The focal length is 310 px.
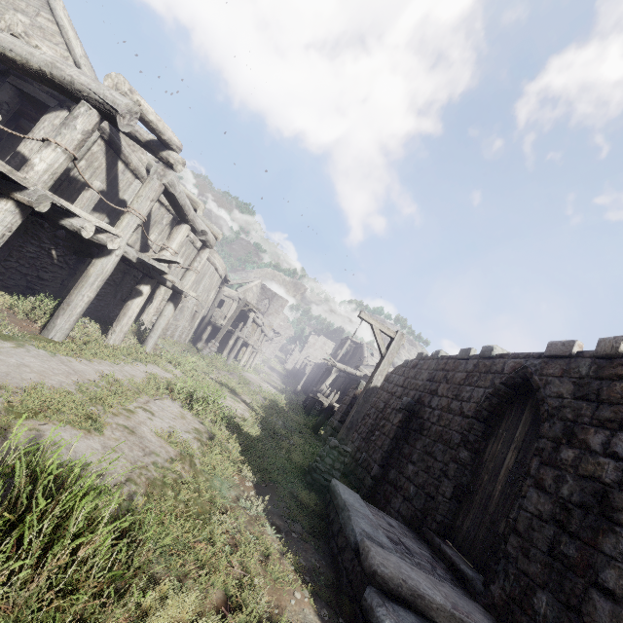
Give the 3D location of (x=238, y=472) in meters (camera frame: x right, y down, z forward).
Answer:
(-1.34, 2.94, 5.68)

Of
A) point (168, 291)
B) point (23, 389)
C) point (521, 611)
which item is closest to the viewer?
point (23, 389)

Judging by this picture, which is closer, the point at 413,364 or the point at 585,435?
the point at 585,435

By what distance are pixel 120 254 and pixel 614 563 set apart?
1010 cm

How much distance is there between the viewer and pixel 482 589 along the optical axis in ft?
16.8

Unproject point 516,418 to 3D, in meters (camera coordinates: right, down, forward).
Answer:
(4.46, 2.32, 6.79)

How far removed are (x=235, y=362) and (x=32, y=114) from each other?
87.5 ft

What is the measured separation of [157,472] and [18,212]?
184 inches

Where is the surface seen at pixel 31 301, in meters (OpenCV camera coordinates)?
(-6.94, -0.25, 7.72)

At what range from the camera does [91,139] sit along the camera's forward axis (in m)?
7.91

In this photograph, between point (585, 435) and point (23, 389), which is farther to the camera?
point (585, 435)

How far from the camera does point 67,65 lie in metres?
5.62

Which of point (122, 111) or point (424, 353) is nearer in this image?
point (122, 111)

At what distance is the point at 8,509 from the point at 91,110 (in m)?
6.24

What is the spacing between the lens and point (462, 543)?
6.35 m

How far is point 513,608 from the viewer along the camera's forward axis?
456 centimetres

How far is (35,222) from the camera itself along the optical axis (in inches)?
298

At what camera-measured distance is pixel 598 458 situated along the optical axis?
15.3ft

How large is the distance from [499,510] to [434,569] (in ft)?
5.69

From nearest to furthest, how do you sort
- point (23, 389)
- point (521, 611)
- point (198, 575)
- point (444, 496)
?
point (198, 575) < point (23, 389) < point (521, 611) < point (444, 496)

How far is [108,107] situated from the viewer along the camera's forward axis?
5.54m

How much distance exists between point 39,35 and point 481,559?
1603 centimetres

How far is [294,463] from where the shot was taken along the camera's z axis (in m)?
8.48
